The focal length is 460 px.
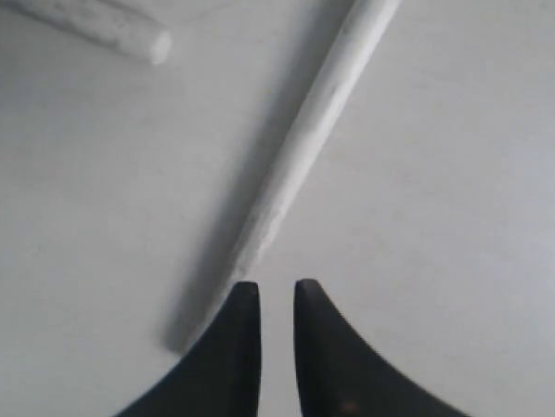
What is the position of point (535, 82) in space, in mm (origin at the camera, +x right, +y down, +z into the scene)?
(95, -47, 170)

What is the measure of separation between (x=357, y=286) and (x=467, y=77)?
9.6 centimetres

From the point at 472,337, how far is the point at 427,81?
4.57 inches

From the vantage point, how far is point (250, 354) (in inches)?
3.58

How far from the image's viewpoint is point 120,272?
8.14 inches

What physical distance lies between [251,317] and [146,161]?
0.362 ft

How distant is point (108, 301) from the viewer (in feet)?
0.697

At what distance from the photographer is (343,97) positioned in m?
0.174

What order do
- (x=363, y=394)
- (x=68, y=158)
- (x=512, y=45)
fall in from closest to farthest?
1. (x=363, y=394)
2. (x=512, y=45)
3. (x=68, y=158)

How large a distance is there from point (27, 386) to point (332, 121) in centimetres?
19.9

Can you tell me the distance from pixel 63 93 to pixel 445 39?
147mm

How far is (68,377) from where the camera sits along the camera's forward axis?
9.01 inches

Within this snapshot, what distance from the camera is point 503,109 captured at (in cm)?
17.4

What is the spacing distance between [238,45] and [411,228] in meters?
0.101

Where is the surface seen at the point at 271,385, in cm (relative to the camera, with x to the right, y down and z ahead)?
(-0.3, 8.5, 22.5)

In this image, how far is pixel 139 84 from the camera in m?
0.176

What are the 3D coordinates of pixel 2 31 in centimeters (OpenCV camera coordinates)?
(-10.5, -6.8, 17.1)

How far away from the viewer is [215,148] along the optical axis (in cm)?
18.4

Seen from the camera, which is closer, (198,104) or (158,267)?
(198,104)

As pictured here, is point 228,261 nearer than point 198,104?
No

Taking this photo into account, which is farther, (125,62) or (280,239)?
(280,239)

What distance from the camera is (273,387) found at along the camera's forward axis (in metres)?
0.226

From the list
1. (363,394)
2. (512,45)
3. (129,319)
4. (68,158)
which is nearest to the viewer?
(363,394)
